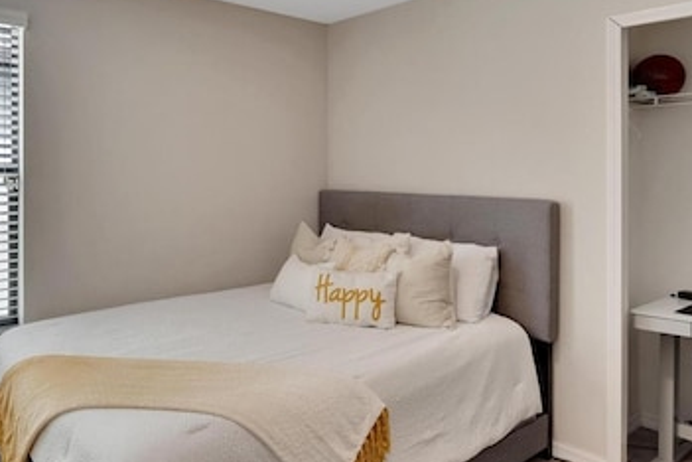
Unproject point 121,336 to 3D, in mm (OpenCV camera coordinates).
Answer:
(-1002, 460, 2474)

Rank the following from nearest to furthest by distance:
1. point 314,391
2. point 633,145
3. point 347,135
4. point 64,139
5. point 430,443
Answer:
point 314,391, point 430,443, point 64,139, point 633,145, point 347,135

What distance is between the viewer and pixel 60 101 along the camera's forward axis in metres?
2.77

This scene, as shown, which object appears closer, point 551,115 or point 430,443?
point 430,443

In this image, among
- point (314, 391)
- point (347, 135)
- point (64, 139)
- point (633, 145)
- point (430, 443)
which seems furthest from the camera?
point (347, 135)

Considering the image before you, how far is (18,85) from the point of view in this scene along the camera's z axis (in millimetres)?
2638

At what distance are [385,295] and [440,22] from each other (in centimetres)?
170

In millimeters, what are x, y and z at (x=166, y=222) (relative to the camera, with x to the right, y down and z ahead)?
(-1080, -59, 3299)

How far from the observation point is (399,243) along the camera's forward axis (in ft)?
10.3

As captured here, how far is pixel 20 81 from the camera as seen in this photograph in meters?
2.63

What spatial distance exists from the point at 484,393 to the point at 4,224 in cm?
241

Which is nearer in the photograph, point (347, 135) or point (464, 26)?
point (464, 26)

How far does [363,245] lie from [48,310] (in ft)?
5.61

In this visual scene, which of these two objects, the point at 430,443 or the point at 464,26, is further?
the point at 464,26

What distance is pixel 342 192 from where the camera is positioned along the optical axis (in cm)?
394

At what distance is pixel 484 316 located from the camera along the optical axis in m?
2.98

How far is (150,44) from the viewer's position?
10.2 feet

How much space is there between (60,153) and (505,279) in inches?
95.6

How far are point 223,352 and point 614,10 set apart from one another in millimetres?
2361

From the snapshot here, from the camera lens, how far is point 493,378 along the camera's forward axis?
2.72 metres

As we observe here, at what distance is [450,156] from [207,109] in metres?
1.51

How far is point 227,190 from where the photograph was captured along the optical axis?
3584 millimetres

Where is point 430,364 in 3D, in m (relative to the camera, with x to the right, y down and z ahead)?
(0.33, 0.52, 2.41)
